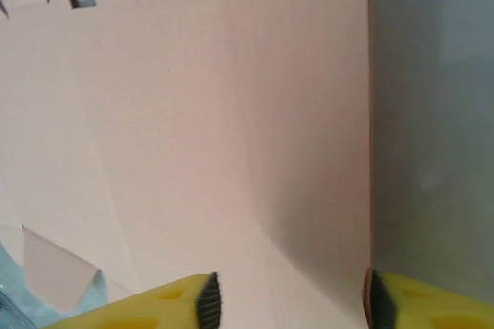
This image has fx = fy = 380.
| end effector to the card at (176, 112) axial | 5cm. |
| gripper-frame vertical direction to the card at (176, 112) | Up. |
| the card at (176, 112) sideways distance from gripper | Left: 4cm. |
